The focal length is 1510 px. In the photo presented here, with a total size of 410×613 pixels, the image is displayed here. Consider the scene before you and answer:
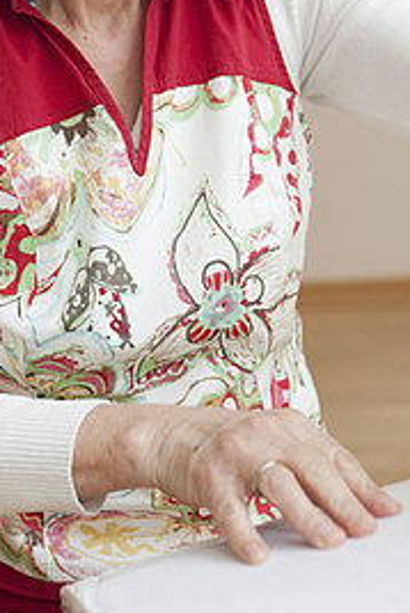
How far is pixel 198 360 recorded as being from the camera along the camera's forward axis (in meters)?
1.21

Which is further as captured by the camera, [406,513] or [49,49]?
[49,49]

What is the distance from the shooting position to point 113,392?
1190 millimetres

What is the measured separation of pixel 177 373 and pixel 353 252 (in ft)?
9.53

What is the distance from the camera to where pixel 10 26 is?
3.80 ft

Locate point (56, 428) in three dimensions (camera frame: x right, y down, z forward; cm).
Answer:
(-9, 7, 92)

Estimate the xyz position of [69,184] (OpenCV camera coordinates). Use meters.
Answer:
(-0.10, -0.09, 1.15)

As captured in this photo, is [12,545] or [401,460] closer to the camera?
[12,545]

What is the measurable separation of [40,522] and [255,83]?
1.27 feet

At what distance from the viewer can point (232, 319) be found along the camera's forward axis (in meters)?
1.22

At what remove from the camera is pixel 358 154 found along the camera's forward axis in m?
4.00

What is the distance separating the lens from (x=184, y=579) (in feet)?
2.47

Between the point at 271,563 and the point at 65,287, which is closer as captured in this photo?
the point at 271,563

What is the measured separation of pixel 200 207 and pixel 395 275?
2.89 meters

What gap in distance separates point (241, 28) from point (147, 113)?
123 millimetres

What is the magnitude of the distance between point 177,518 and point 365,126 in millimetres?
2893

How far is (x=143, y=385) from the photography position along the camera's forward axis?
1.20 metres

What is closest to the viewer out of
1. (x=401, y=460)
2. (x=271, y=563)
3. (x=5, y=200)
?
(x=271, y=563)

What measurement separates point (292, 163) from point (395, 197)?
9.16ft

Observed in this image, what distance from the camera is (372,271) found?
160 inches

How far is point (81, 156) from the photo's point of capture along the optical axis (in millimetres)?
1153

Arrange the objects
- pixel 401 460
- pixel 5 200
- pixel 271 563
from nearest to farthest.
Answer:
pixel 271 563, pixel 5 200, pixel 401 460

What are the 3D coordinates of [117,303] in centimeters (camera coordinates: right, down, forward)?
(-7, 0, 115)
